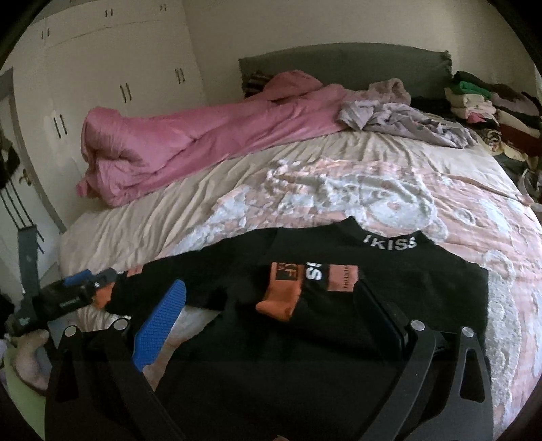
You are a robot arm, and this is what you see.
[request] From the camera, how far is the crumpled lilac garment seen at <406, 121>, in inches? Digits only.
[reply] 27.1
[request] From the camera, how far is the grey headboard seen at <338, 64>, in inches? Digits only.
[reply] 53.0
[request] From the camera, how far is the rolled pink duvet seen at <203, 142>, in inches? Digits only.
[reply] 31.1
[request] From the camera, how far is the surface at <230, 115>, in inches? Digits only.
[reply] 36.6
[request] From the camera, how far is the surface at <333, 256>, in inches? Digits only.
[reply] 11.7
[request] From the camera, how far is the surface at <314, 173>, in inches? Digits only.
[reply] 20.6
